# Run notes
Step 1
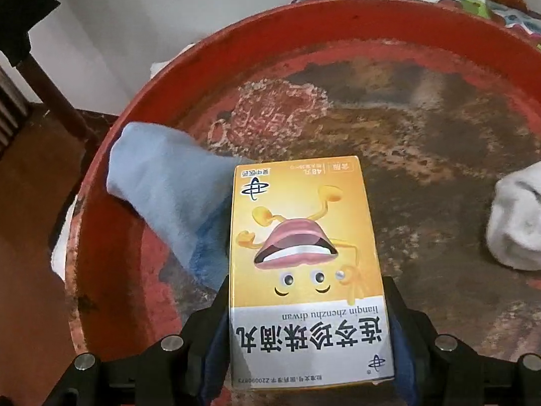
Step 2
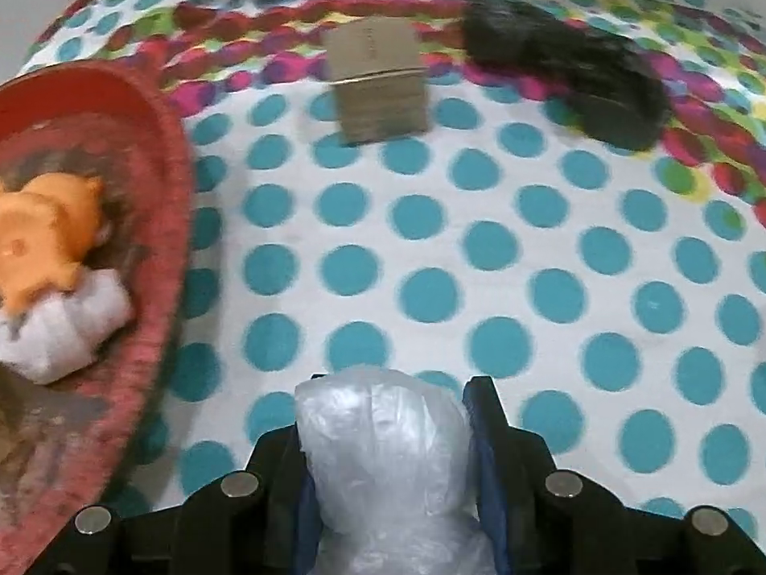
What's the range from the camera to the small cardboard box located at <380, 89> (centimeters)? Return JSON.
{"value_cm": 21.1}

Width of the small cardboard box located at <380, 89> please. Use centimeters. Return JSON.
{"value_cm": 4.3}

